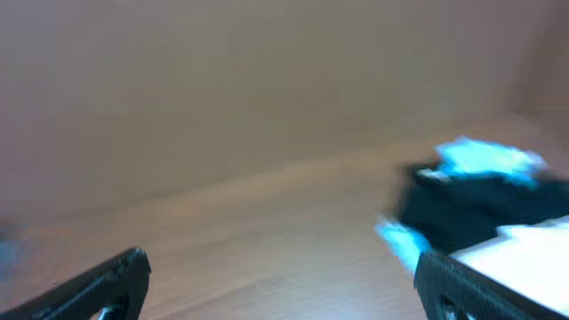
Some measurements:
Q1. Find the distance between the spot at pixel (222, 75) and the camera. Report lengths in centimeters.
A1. Somewhere near 49.5 centimeters.

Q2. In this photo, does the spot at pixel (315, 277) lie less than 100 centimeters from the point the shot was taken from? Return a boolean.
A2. true

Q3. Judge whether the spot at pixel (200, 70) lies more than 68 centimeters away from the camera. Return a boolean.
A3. false

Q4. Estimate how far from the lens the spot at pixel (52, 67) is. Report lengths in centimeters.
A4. 44.6 centimeters or so.

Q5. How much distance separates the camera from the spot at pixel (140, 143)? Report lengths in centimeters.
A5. 56.4 centimeters.

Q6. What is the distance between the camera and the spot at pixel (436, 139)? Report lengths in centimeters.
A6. It's 64.2 centimeters away.

